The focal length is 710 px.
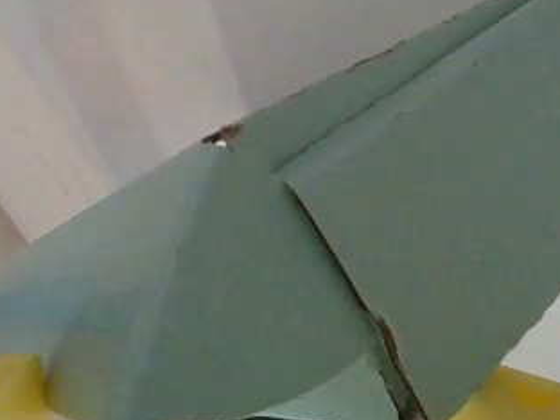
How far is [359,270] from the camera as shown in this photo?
0.247 feet

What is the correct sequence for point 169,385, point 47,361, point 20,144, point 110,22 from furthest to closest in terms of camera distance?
point 20,144 > point 110,22 > point 47,361 > point 169,385

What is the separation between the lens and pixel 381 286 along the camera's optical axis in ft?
0.251

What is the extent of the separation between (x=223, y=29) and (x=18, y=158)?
352mm

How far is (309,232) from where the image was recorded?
0.249 feet

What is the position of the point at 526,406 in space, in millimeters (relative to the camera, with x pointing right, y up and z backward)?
(27, -21, -80)

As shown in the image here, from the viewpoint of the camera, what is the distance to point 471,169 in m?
0.084

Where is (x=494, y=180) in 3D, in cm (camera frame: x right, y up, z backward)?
(2.6, 0.4, -8.6)

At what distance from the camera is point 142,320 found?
0.241 ft

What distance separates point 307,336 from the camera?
0.244ft

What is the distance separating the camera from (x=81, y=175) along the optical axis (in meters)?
0.489

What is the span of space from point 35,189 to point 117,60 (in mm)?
275

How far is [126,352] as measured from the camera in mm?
73

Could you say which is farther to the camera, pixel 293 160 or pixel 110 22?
pixel 110 22

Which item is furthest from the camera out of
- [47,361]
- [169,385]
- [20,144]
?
[20,144]

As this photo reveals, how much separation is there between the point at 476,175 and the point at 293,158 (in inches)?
0.89

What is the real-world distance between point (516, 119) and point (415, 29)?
0.133 m

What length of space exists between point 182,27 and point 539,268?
0.239 m

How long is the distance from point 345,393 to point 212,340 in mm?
17

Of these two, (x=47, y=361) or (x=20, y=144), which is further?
(x=20, y=144)

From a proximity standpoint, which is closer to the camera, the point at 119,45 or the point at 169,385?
the point at 169,385

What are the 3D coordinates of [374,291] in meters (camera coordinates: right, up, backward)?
(0.010, -0.008, -0.076)

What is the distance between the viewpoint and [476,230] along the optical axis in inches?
3.30
